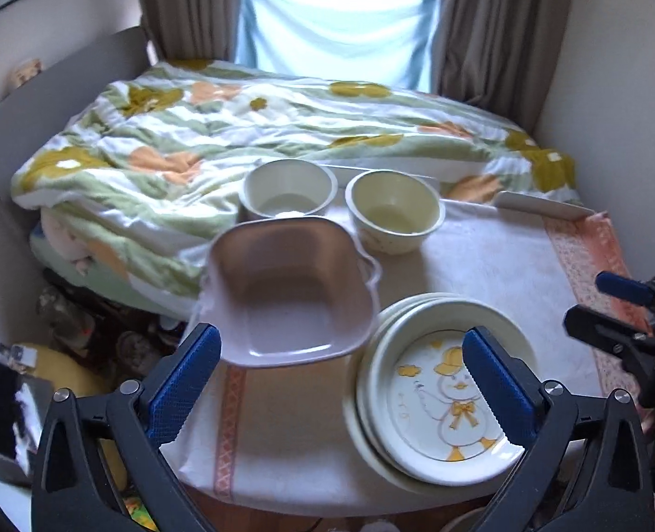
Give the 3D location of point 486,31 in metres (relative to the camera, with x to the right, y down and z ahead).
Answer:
(0.723, -1.072, 0.837)

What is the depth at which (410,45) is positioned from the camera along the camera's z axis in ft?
3.744

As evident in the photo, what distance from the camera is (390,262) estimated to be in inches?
13.49

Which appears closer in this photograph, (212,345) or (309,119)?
(212,345)

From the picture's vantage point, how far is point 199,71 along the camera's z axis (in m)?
1.065

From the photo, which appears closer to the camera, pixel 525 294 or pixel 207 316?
pixel 207 316

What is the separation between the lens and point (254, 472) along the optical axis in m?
0.199

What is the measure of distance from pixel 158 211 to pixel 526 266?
71.3cm

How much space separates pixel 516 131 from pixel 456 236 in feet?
3.471

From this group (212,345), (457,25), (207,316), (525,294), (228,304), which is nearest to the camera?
(212,345)

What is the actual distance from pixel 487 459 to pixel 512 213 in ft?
1.266

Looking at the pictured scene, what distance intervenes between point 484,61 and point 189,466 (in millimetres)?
1634

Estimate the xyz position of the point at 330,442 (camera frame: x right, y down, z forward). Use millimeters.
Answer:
(1, 157, 221)

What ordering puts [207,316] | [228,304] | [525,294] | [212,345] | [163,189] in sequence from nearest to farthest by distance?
[212,345], [207,316], [228,304], [525,294], [163,189]

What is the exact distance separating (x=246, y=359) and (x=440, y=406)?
0.175 m

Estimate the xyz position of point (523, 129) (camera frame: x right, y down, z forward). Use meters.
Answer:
(1.055, -0.723, 1.157)

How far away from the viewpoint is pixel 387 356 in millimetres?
231

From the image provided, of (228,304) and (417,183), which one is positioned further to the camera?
(417,183)

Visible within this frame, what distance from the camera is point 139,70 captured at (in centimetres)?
95.6

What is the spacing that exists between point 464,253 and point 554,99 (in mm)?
1376

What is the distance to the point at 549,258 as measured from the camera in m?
0.362

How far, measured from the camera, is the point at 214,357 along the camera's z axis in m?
0.101

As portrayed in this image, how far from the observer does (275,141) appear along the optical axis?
2.622ft
